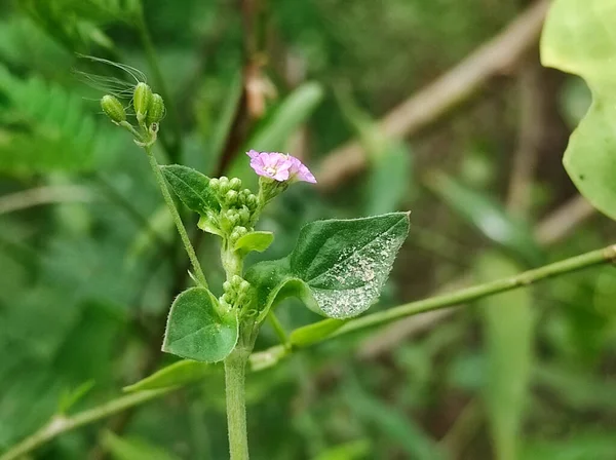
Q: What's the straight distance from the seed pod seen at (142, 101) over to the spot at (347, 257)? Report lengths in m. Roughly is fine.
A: 0.03
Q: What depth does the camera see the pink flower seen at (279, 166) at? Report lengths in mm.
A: 139
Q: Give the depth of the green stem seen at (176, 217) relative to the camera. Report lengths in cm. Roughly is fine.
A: 13
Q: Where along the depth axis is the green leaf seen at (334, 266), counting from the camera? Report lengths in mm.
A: 139
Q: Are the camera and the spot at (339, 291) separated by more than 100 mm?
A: Yes
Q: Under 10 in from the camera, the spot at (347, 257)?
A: Yes
